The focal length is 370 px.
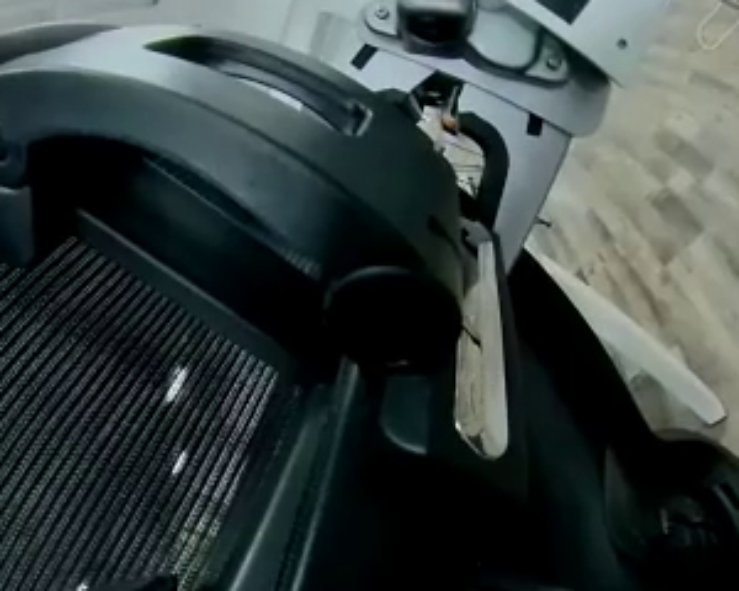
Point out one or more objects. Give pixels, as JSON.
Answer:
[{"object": "black mesh-backed office chair", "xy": [23, 427]}]

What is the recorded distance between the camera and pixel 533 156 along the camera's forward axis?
0.16 metres

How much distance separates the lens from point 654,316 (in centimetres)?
141.5

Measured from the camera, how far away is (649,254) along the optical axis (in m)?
1.59

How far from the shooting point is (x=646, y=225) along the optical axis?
5.505 feet

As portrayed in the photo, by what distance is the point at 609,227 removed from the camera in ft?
6.37
